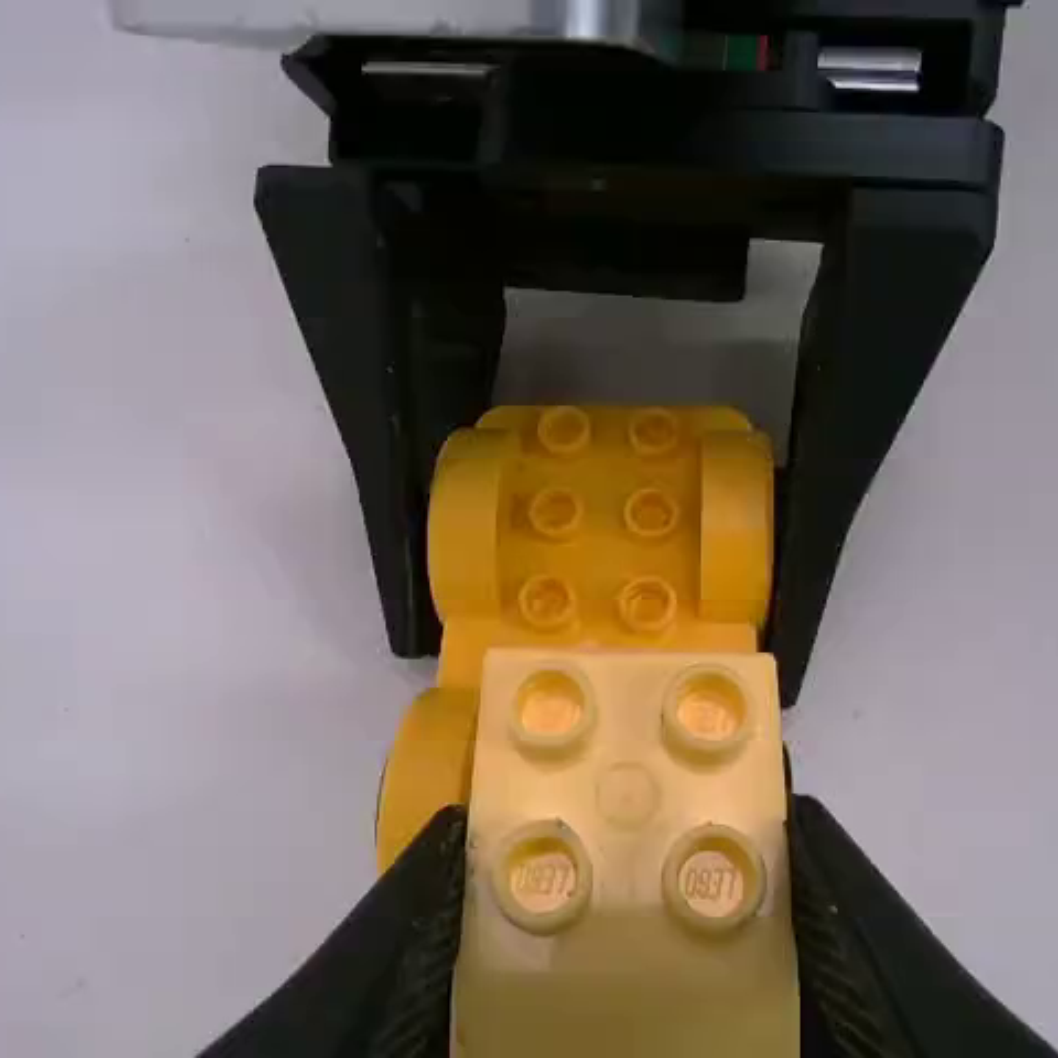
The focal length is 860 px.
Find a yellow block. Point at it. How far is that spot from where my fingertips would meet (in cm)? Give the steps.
Where the fingertips would meet: pixel (629, 849), depth ≈ 9.5 cm
Yellow block: pixel (629, 924), depth ≈ 8.1 cm
Ahead = object depth - fingertip depth = 8.1 - 9.5 = -1.4 cm
Right of the fingertips ≈ 0.0 cm
Down from the fingertips ≈ 0.2 cm
Straight-line distance = sqrt(ahead^2 + right^2 + down^2) = sqrt((-1.4)^2 + 0.0^2 + 0.2^2) = 1.4 cm
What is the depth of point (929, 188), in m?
0.110
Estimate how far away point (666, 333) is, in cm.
19.2
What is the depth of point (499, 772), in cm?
8.7
